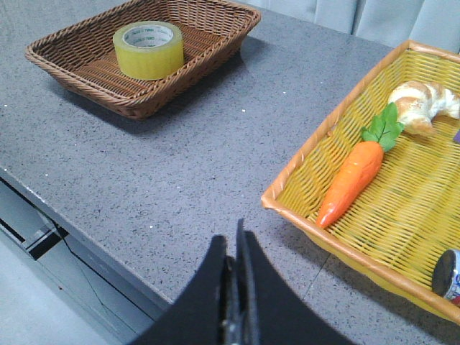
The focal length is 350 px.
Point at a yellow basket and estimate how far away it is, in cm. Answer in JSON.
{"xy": [393, 233], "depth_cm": 38.3}
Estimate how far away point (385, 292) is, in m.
0.35
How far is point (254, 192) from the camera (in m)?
0.43
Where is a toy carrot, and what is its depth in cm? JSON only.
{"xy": [360, 168], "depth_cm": 40.7}
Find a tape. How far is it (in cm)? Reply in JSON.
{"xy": [146, 50], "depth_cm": 54.3}
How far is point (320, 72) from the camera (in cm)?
62.7
